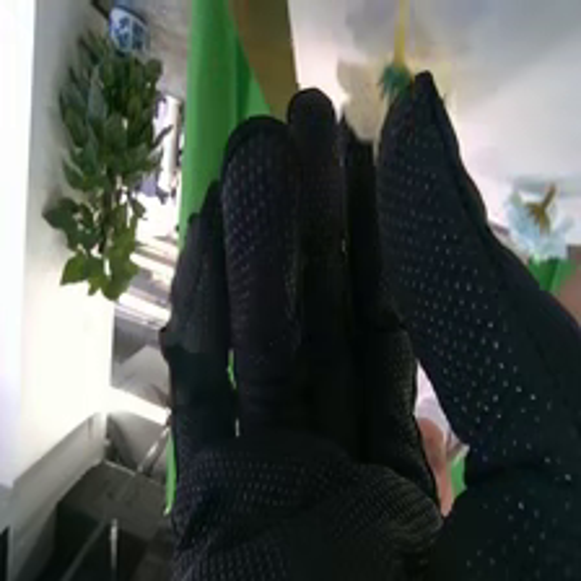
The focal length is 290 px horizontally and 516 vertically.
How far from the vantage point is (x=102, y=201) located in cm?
216.2

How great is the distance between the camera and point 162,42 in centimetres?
212.5

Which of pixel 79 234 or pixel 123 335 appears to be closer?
pixel 79 234

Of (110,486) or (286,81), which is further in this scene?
(110,486)

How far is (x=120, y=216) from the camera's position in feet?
7.466

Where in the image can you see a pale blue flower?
(535,224)

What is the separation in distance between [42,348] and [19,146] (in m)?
0.817

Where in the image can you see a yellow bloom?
(395, 76)

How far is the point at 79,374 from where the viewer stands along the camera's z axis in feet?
8.160

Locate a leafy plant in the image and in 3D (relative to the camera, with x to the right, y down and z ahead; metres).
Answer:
(105, 162), at (-1.368, -0.517, 2.111)

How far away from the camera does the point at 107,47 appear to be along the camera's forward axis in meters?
2.017

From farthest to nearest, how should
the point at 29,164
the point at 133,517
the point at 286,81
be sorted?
the point at 133,517, the point at 29,164, the point at 286,81

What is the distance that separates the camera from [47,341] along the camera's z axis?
214.0 centimetres

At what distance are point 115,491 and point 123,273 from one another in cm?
123.1

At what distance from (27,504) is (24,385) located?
56.1cm

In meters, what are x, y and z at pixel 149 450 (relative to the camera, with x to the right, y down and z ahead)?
(-1.500, 0.945, 3.030)

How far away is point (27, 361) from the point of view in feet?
6.630

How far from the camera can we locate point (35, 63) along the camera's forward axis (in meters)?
1.773

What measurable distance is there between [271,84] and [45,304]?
2619mm

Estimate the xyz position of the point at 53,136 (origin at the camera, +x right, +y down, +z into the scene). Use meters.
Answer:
(-1.605, -0.574, 1.939)
